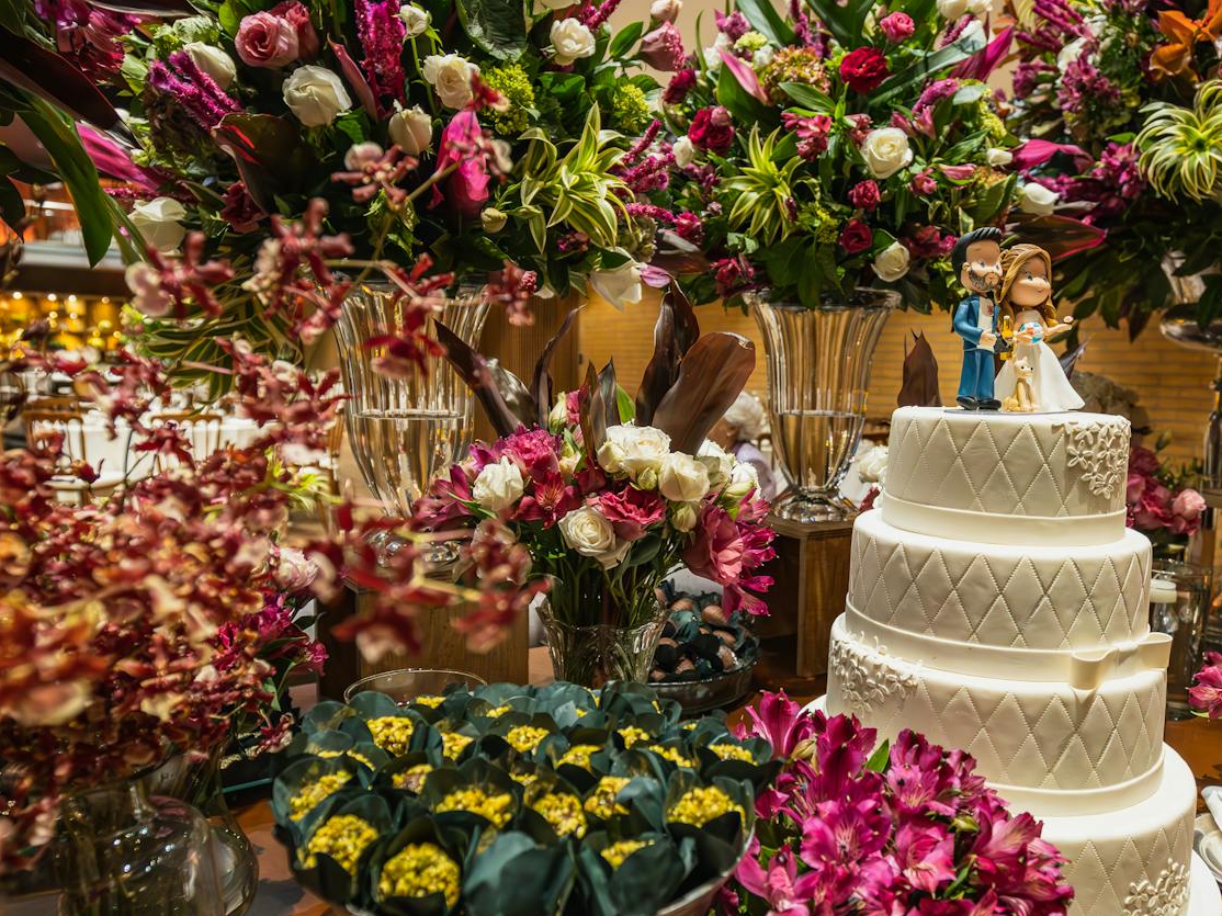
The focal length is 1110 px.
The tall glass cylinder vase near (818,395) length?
279 millimeters
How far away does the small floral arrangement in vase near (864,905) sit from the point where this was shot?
689 millimeters
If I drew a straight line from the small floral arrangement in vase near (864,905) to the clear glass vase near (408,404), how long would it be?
661 millimeters
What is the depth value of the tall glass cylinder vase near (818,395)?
1422 millimeters
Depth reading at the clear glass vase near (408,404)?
1106 millimeters
